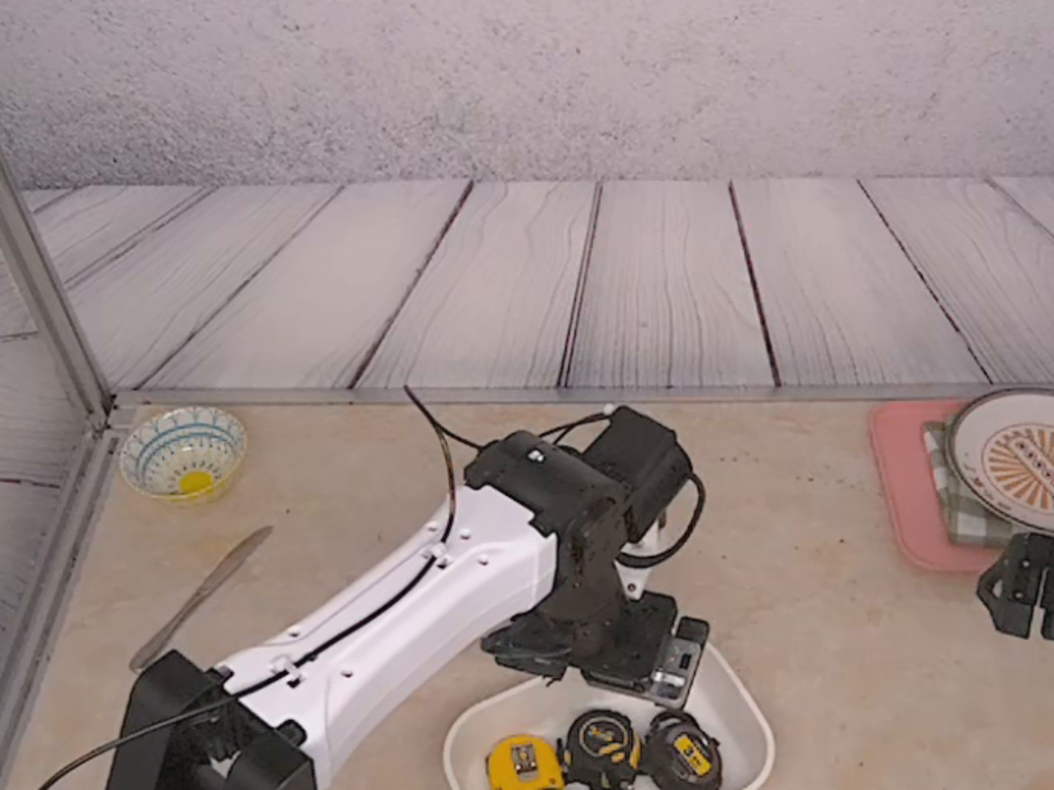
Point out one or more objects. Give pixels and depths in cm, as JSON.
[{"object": "round black tape measure", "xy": [602, 749], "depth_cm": 93.0}, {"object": "black yellow tape measure", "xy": [684, 764], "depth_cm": 91.8}, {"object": "green checked cloth", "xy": [965, 524], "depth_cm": 110.6}, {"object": "pink tray", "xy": [903, 484], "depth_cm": 115.3}, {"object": "white orange patterned plate", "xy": [1030, 458], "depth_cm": 116.2}, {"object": "patterned ceramic bowl", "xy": [180, 453], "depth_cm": 116.4}]
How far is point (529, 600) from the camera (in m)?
0.610
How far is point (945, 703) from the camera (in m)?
1.006
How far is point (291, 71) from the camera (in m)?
1.000
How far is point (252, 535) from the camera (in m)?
1.135
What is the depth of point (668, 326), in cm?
121.0
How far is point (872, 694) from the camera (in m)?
1.010
